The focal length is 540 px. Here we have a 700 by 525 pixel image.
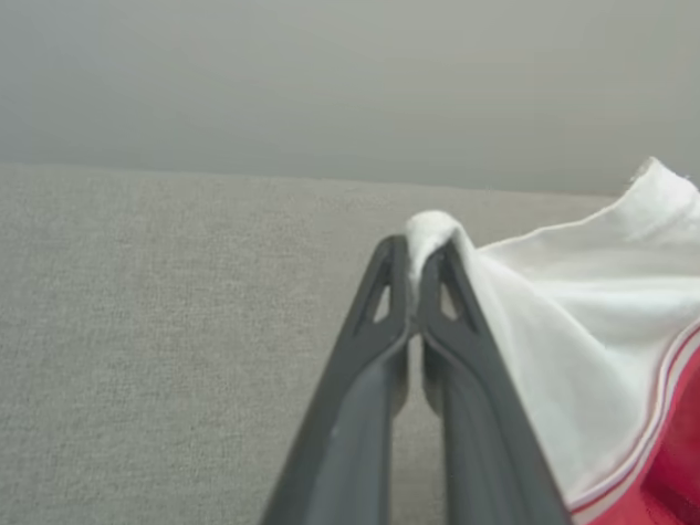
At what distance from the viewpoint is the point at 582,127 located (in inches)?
29.12

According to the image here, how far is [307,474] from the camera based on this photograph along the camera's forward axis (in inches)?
2.48

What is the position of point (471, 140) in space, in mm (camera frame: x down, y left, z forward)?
(-171, -170, 729)

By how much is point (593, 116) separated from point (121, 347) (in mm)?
680

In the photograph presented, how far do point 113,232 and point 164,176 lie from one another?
84mm

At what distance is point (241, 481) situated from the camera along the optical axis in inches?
10.74

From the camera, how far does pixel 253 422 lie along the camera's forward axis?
29.5cm

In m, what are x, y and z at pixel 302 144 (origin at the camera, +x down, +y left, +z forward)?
(-0.156, 0.061, 0.699)

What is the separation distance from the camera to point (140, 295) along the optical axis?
1.119ft

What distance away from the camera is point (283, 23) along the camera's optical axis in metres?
0.582

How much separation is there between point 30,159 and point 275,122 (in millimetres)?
300

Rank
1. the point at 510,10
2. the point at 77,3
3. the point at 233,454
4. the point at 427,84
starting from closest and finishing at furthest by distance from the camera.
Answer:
the point at 233,454, the point at 77,3, the point at 510,10, the point at 427,84

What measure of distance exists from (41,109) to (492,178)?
0.590 meters

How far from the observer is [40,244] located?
358 mm

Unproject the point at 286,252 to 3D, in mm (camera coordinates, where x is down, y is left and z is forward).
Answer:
(-8, 44, 392)

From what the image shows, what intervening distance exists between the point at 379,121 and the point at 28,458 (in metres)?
0.539

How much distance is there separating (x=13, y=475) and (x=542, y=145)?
2.314 ft

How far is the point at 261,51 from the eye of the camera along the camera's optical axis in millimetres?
603

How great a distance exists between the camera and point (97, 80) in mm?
607

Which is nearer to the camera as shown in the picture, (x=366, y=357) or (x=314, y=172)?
(x=366, y=357)

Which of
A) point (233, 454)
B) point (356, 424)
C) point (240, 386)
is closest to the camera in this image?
point (356, 424)

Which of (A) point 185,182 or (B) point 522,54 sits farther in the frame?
(B) point 522,54

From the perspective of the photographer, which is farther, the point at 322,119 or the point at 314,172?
the point at 314,172
